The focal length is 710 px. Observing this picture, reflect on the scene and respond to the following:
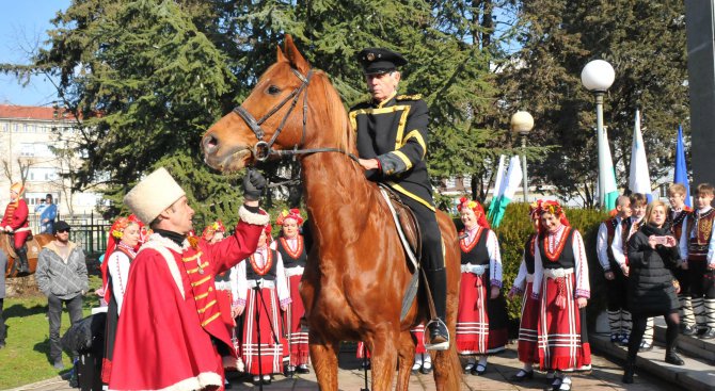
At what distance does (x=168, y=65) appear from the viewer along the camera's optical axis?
1384 centimetres

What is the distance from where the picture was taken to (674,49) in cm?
2944

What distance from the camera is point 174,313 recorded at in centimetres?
436

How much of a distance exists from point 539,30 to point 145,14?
16052 mm

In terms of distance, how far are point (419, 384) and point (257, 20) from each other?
8.68m

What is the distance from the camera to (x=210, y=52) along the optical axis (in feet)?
46.4

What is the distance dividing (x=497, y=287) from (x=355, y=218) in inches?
217

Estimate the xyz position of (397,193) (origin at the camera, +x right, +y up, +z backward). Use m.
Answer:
(0.31, 0.02, -5.50)

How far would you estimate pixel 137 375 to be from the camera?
14.1 ft

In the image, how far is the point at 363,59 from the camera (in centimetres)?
536

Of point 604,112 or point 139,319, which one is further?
point 604,112

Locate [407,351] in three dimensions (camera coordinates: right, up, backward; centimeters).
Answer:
(37, -116, -530)

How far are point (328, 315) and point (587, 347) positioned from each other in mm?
5089

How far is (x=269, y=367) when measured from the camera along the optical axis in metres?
9.96

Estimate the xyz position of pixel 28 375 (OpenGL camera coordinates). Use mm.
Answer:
(-4799, -2629, -10391)

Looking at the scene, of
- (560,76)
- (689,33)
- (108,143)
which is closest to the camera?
(689,33)

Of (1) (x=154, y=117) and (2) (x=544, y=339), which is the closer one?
(2) (x=544, y=339)

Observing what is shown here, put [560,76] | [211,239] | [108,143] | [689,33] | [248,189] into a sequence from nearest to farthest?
1. [248,189]
2. [211,239]
3. [689,33]
4. [108,143]
5. [560,76]

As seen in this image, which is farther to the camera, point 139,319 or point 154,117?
point 154,117

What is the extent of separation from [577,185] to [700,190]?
24.5 m

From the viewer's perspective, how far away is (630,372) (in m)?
8.70

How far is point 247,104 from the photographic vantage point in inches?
176

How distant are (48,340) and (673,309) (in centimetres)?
1063
